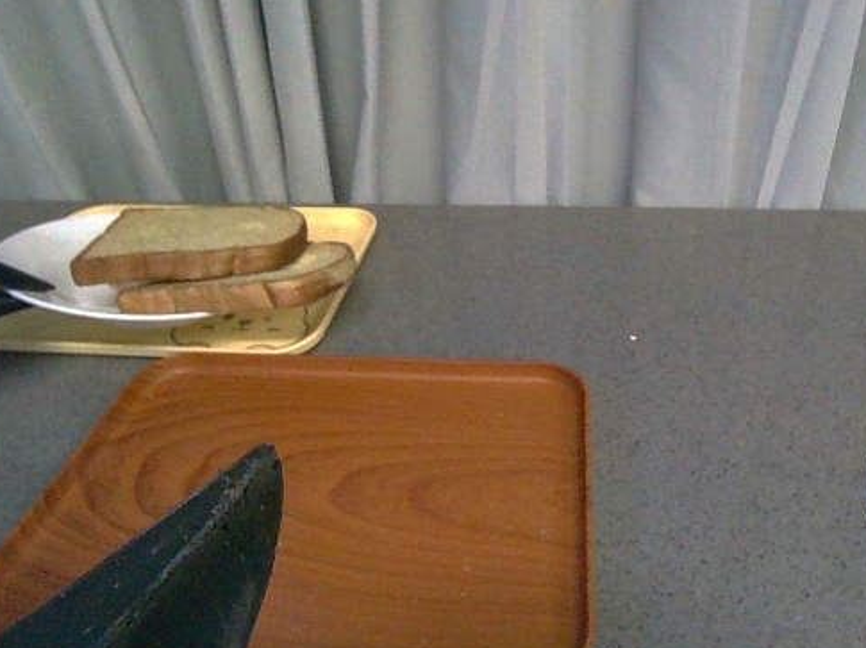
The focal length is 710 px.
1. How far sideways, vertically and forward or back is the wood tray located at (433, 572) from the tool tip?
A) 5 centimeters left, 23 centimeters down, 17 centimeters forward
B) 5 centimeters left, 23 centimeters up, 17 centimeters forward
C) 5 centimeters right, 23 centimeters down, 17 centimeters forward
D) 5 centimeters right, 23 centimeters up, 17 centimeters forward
A) 5 centimeters left, 23 centimeters down, 17 centimeters forward
